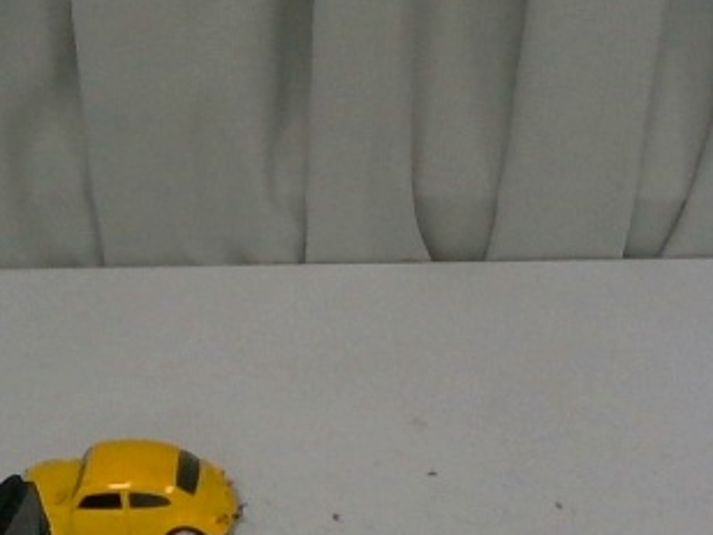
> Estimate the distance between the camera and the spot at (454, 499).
The scene depth at the spot at (454, 499) is 46.4 centimetres.
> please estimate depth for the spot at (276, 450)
From the lens, the spot at (276, 450) is about 49.4 centimetres away.
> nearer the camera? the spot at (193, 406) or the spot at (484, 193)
Weighing the spot at (193, 406) against the spot at (484, 193) for camera distance, the nearer is the spot at (193, 406).
